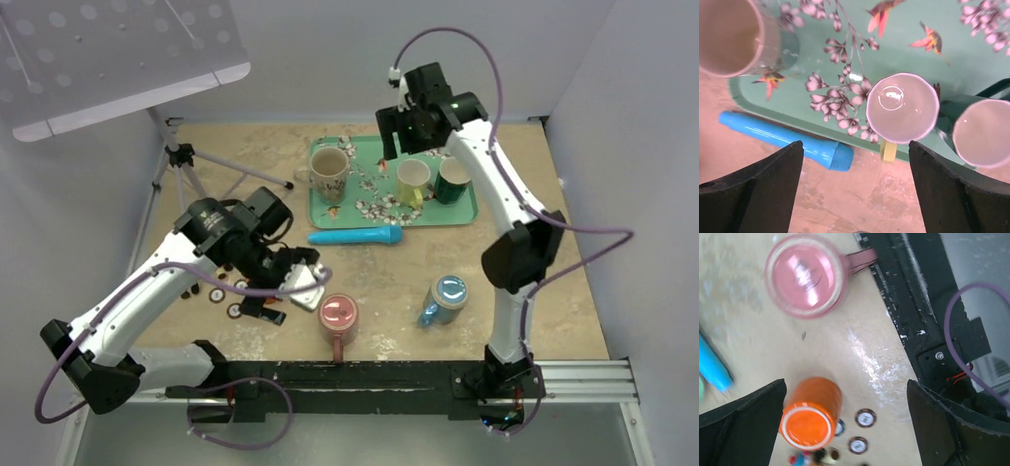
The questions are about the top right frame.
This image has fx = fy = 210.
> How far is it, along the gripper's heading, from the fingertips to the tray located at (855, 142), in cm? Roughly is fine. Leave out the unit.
14
